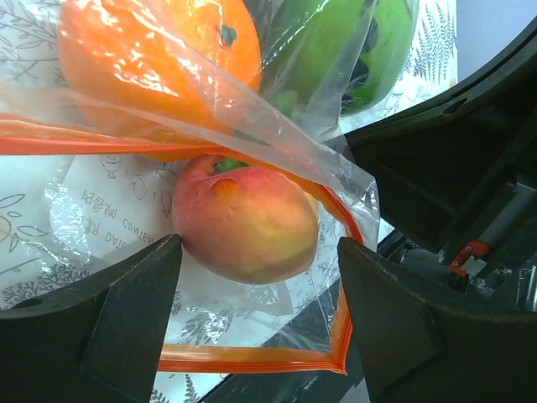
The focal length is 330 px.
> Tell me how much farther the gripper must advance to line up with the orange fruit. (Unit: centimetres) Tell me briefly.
Something like 1.7 cm.
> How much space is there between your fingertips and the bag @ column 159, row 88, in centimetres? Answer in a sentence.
The fingertips are 7.8 cm from the bag @ column 159, row 88.
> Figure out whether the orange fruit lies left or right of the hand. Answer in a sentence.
Pretty sure it's left.
